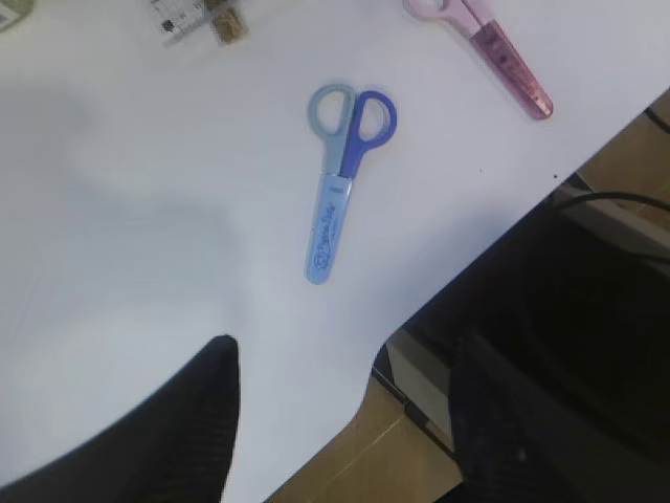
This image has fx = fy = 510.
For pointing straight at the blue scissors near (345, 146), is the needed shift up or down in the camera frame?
Needs to go up.
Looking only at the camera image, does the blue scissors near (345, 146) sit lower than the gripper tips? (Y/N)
N.
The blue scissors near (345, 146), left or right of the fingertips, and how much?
Roughly 0.1 inches to the right for the blue scissors near (345, 146).
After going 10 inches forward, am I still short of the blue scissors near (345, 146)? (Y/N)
N
